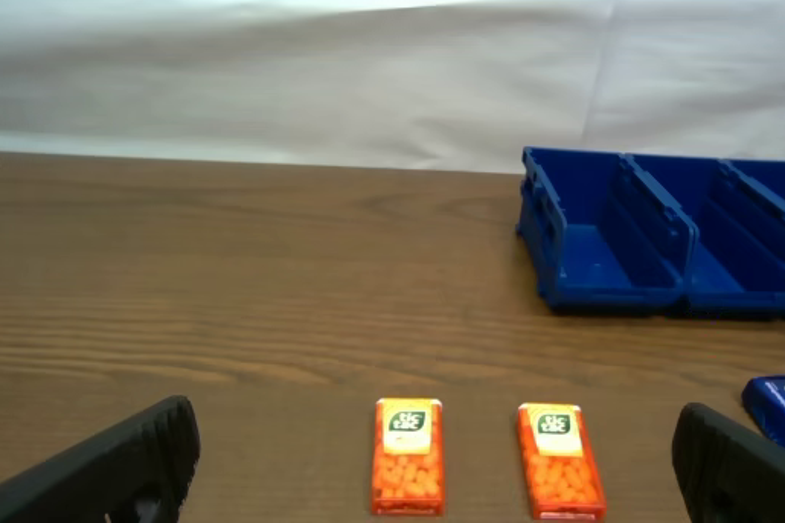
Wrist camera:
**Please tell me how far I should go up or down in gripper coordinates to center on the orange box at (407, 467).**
14.4cm down

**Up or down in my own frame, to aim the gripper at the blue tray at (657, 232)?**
down

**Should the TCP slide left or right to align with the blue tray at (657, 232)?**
right

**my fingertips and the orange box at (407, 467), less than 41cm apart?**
yes

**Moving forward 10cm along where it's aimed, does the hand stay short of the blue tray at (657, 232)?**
yes

